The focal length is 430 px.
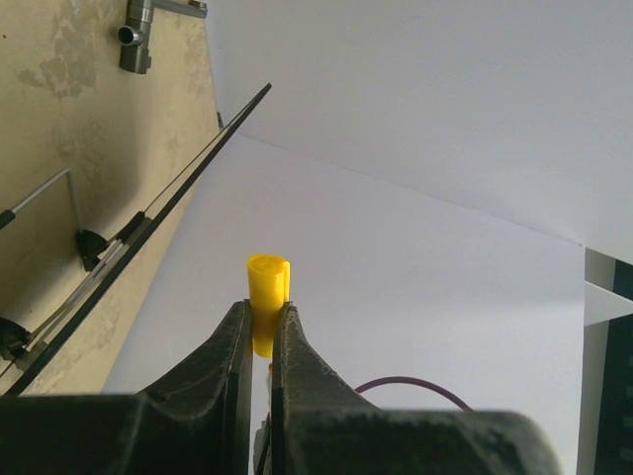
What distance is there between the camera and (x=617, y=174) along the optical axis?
790 mm

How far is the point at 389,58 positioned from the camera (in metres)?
0.702

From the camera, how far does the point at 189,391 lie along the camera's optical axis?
73 millimetres

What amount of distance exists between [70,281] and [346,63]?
21.96 inches

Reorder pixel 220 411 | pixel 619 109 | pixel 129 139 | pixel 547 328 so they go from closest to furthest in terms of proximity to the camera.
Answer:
1. pixel 220 411
2. pixel 129 139
3. pixel 619 109
4. pixel 547 328

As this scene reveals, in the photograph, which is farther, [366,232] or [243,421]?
[366,232]

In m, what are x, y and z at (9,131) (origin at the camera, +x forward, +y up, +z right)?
(0.362, 0.096, -0.276)

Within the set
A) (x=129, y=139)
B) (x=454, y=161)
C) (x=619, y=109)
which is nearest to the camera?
(x=129, y=139)

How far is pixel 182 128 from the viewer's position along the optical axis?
2.494ft

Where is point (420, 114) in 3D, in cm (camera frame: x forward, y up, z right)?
(79.9, 22.7, 19.1)

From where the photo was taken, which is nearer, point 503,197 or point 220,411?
point 220,411

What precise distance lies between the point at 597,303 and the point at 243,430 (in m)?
1.339

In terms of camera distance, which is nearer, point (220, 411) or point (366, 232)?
point (220, 411)

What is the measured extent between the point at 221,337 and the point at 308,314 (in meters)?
0.817

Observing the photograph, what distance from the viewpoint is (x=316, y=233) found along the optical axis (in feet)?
3.212

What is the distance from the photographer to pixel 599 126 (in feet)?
2.316

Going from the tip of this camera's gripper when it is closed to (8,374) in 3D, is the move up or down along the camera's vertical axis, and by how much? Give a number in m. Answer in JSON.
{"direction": "down", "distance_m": 0.137}

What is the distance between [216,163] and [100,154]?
49.7 cm

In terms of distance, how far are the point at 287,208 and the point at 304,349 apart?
0.900 metres

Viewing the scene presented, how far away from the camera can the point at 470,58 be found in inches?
25.96

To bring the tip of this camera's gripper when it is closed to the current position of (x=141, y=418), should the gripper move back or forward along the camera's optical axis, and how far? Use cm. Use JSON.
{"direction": "back", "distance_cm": 11.1}

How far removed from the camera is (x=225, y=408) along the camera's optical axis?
6.6 centimetres

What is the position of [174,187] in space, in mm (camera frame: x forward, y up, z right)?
(815, 97, -278)

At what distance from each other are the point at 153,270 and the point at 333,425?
0.908 meters

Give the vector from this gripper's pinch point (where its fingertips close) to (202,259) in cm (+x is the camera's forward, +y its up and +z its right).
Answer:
(77.8, -2.4, -23.6)

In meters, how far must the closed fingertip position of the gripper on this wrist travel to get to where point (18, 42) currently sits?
0.357

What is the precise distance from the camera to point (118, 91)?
515mm
